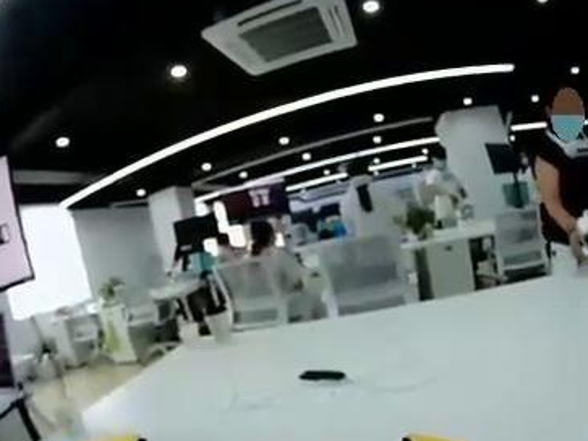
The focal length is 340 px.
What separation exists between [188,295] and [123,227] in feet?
8.707

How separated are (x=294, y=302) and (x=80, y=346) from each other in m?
3.461

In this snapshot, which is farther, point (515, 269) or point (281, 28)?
point (515, 269)

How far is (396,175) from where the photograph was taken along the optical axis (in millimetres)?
5096

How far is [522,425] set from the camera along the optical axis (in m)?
0.365

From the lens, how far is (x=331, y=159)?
5236 mm

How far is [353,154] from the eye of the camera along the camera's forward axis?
520.1cm

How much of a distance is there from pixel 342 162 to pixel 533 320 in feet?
15.119

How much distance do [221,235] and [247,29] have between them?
2.648 meters

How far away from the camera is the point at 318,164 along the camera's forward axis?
520.1 centimetres

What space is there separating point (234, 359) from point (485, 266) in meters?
2.854

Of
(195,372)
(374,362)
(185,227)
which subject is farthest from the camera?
(185,227)

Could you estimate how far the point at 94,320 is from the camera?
12.948 ft

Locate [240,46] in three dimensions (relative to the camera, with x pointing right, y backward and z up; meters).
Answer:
(-0.366, -2.284, 1.302)

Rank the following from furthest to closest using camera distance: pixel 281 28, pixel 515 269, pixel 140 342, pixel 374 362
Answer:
pixel 140 342
pixel 515 269
pixel 281 28
pixel 374 362

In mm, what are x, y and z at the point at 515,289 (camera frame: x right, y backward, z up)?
(787, -1013, -205)

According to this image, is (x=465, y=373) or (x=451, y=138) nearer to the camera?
(x=465, y=373)

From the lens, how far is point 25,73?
1.960 m

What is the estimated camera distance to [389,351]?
2.648 feet

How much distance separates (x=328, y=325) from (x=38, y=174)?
4466 mm

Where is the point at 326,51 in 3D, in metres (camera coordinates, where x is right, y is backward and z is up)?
(0.279, -2.609, 1.422)

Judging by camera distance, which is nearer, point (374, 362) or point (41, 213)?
point (374, 362)

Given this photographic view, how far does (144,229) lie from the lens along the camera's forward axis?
244.65 inches
